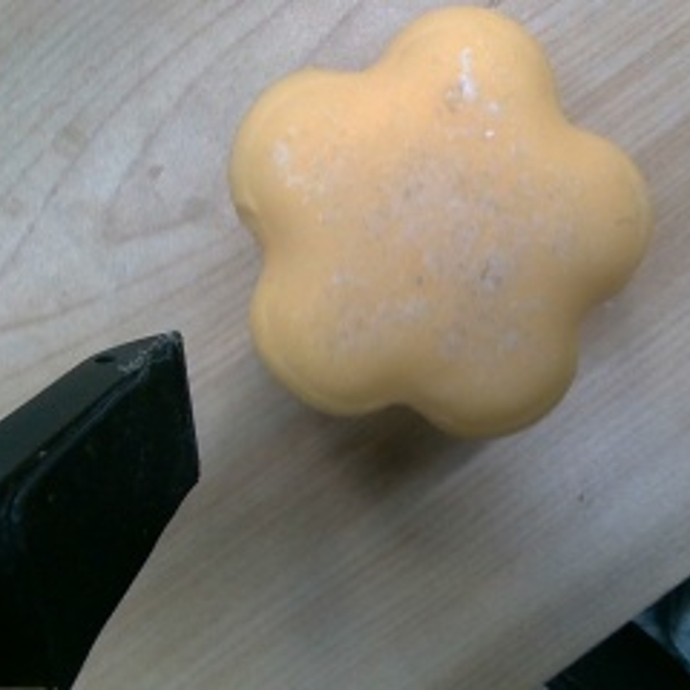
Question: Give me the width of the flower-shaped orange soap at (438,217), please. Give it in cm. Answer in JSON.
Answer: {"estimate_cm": 6}

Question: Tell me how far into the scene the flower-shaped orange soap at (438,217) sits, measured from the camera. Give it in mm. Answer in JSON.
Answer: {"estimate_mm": 85}

